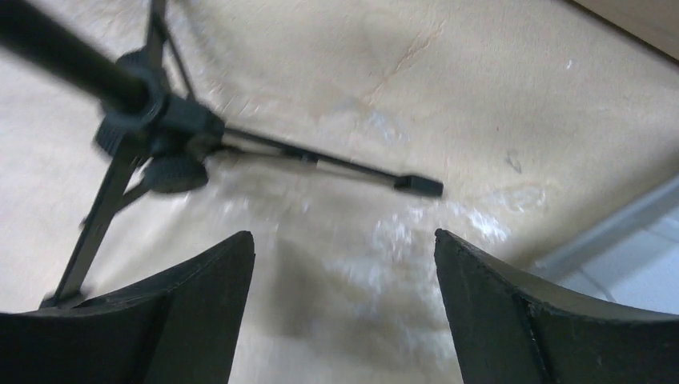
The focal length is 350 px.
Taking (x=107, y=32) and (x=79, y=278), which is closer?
(x=79, y=278)

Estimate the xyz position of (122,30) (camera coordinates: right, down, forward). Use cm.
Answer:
(-12.5, -9.3, 19.2)

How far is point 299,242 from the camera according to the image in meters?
0.174

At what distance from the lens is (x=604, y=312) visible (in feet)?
0.214

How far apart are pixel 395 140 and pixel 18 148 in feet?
0.664

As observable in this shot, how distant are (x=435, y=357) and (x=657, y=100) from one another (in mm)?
173

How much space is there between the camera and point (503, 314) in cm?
8.4

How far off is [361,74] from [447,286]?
117 mm

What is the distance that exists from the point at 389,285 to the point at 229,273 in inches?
3.22

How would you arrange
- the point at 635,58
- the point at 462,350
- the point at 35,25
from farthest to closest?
the point at 635,58, the point at 462,350, the point at 35,25

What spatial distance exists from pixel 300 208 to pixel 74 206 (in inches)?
4.69

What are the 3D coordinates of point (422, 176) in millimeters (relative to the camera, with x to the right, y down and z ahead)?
(38, -10, 175)

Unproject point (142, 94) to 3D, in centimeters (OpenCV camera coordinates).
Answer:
(-6.4, -3.3, 10.9)

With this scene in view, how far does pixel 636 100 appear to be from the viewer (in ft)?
0.582

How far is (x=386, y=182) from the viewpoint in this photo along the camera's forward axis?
0.176 m

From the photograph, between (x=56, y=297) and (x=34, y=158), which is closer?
(x=56, y=297)

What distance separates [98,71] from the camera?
9.2 centimetres

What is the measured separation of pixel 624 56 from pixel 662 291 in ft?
0.419

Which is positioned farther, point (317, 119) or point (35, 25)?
point (317, 119)

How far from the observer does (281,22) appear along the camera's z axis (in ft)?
0.623

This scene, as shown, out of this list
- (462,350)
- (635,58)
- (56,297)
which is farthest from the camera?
(635,58)

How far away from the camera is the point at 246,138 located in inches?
6.44

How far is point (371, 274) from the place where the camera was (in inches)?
6.71
